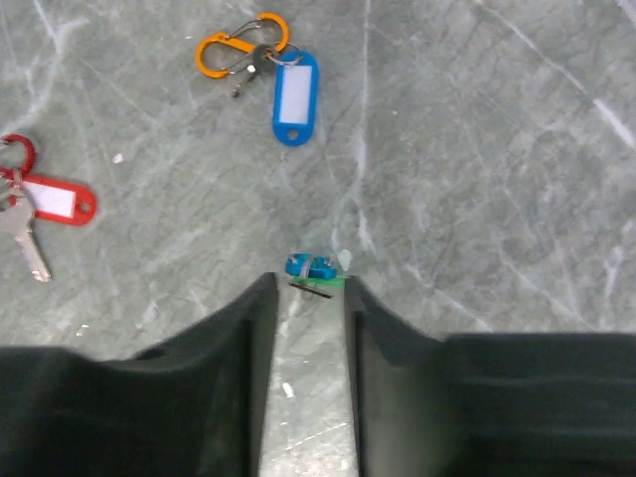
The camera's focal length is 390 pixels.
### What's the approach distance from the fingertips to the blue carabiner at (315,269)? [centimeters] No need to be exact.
Something like 2 cm.

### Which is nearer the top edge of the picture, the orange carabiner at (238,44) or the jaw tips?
The orange carabiner at (238,44) is closer to the top edge than the jaw tips.

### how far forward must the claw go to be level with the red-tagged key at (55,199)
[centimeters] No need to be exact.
Estimated 6 cm.

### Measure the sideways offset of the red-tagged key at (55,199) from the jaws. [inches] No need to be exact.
Close to 6 in left.

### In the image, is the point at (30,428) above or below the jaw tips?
In the image, the point at (30,428) is below the jaw tips.

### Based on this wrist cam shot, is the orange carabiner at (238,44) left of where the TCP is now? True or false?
true

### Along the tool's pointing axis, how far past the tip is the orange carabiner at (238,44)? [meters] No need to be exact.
About 0.13 m, forward only.

